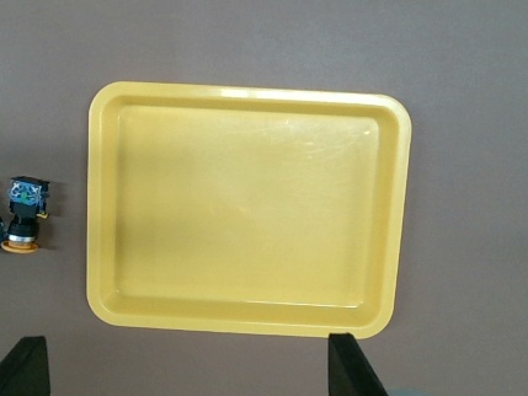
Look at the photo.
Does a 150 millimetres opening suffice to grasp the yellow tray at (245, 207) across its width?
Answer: No.
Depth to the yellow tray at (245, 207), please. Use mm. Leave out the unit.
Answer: 527
